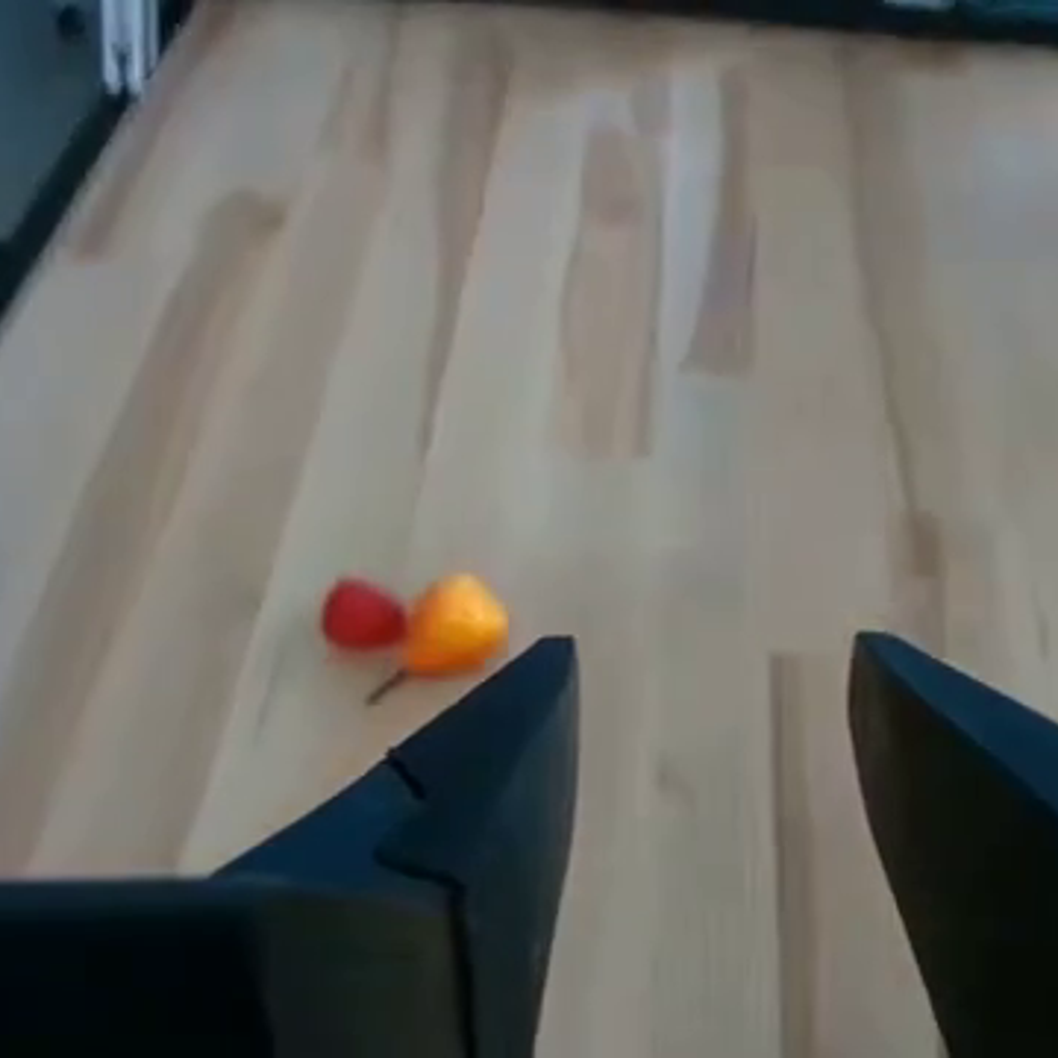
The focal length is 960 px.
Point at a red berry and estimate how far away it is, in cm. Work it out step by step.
Pixel: (365, 618)
Edge pixels: (321, 614), (404, 614)
Apparent span = 404 - 321 = 83 px
True span ~ 2.6 cm
Distance from the camera = focal length * true span / apparent span = 960 * 2.6 / 83 = 30.1 cm
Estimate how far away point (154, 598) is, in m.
0.330
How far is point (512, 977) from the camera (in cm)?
7.6
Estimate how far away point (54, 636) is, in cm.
31.9
